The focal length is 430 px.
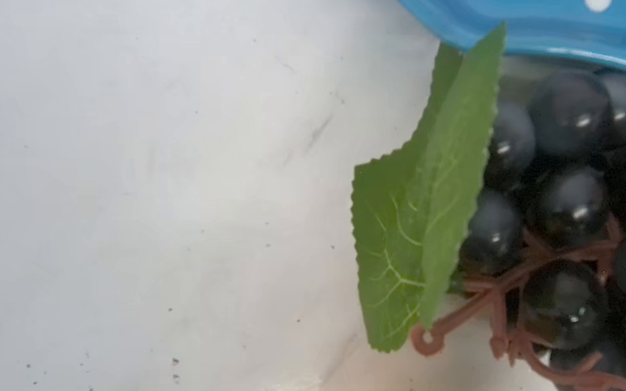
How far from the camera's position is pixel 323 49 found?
13.5 centimetres

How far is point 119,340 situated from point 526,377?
126mm

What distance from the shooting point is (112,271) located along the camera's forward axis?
0.152 metres

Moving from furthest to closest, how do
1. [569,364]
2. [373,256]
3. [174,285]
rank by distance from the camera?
[174,285], [373,256], [569,364]

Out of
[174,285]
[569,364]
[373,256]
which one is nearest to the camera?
[569,364]

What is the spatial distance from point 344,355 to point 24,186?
0.110 meters

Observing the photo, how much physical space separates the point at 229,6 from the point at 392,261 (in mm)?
87

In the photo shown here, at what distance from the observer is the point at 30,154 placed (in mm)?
160

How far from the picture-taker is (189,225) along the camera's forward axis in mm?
145

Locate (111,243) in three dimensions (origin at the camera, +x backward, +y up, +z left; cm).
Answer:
(-15.2, -1.5, 5.9)

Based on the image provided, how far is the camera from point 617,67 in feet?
0.306

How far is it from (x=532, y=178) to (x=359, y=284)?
0.058 meters

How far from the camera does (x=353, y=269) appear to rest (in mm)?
130

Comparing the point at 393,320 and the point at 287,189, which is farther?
the point at 287,189

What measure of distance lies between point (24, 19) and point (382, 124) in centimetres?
11.2

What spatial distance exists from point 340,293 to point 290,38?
0.236ft

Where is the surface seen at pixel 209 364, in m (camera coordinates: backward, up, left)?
(-0.142, -0.050, 0.030)

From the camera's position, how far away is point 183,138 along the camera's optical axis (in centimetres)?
14.6

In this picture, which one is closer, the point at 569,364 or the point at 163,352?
the point at 569,364

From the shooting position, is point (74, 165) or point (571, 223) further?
point (74, 165)

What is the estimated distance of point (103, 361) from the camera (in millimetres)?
152

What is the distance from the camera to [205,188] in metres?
0.144

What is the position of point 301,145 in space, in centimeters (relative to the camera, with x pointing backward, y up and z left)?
(-13.6, 1.3, 0.2)
